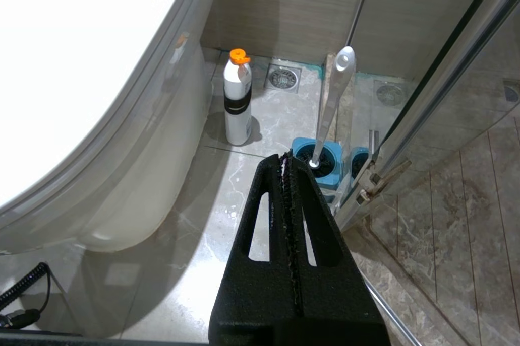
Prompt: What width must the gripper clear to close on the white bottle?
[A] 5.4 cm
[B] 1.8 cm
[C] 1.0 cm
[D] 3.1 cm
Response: [A]

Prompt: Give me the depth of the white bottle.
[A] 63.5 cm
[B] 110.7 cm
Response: [A]

